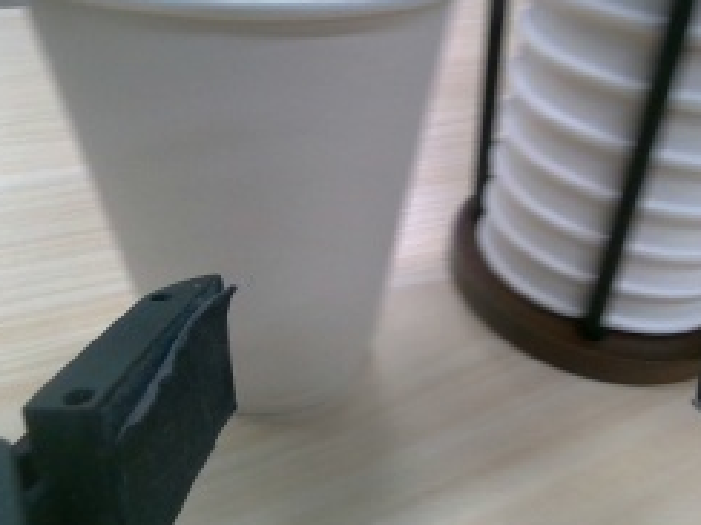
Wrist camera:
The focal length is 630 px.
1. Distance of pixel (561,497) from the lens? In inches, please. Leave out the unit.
5.9
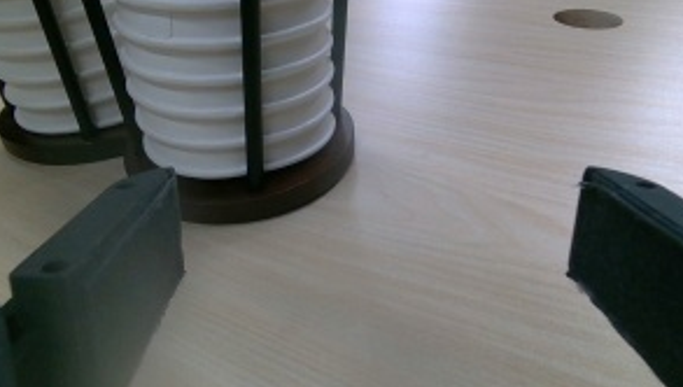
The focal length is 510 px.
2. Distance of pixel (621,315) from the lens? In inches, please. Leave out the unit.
3.5
